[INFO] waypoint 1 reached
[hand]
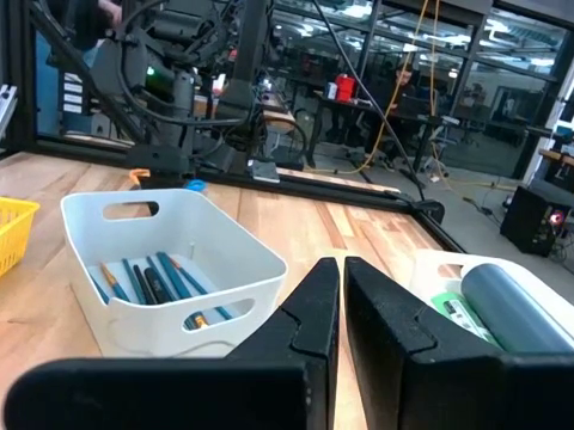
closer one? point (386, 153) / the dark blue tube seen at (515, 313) The dark blue tube seen at (515, 313).
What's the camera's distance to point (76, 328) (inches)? 13.0 inches.
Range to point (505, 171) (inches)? 155.6 inches.
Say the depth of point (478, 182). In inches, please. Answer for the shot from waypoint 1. 155.1 inches.
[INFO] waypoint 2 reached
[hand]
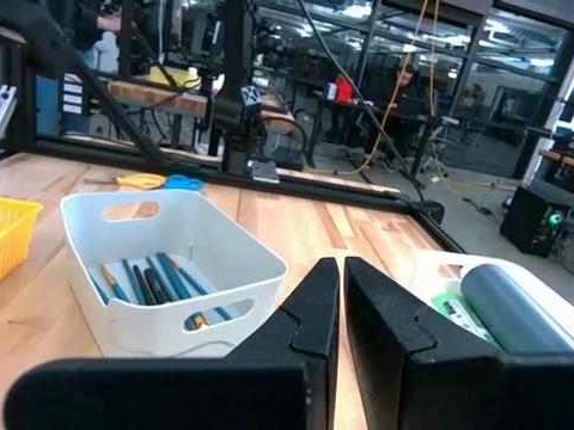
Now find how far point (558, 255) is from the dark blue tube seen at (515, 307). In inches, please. 119.3 inches.
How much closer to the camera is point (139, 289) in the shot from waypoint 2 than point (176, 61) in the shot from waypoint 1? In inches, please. 3.1 inches.
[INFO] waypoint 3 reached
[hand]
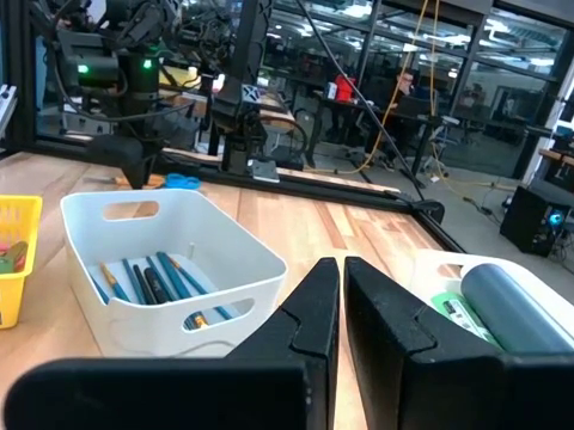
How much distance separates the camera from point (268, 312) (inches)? 12.3 inches.
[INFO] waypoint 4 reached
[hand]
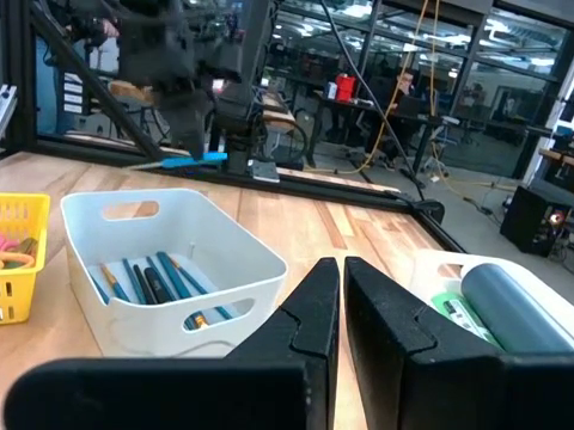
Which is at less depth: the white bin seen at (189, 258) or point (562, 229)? The white bin seen at (189, 258).
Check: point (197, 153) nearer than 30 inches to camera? Yep.
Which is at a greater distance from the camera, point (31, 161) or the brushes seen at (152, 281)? Point (31, 161).
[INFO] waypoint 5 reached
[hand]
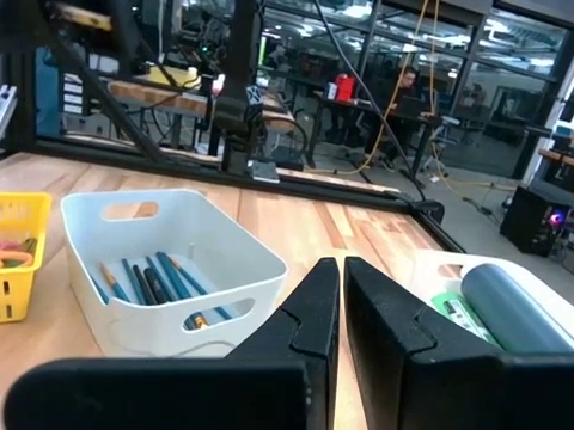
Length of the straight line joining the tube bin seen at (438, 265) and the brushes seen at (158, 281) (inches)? 11.7 inches.
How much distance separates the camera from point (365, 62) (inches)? 136.1 inches.
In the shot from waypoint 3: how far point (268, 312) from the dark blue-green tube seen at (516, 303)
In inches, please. 8.7 inches.
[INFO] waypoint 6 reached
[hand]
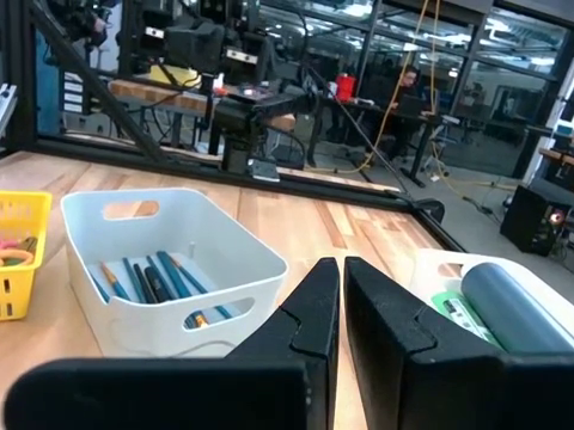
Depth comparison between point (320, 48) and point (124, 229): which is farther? Point (320, 48).
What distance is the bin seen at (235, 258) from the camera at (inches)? 15.9 inches.
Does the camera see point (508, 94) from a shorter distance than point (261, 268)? Nope.
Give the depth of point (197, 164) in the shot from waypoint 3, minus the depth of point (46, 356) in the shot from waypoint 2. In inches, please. 17.7 inches.
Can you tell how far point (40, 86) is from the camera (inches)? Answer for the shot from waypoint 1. 27.6 inches.
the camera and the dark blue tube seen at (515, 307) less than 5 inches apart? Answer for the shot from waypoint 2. Nope.
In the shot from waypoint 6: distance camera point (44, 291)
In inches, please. 14.4 inches.
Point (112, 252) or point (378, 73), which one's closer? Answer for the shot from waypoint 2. Point (112, 252).
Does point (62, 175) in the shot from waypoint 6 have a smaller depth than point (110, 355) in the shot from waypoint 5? Nope.
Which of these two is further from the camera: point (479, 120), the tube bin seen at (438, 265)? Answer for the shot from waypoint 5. Point (479, 120).
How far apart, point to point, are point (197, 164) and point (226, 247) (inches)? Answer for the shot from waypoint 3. 14.9 inches.
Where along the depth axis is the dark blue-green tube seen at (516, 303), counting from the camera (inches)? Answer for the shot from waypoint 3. 13.0 inches.
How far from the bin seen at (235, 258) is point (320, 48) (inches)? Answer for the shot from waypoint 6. 131.3 inches.
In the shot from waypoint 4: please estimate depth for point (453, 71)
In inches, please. 140.3 inches.
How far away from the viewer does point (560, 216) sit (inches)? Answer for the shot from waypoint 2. 101.8 inches.
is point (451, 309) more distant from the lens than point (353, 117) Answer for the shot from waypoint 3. Nope.
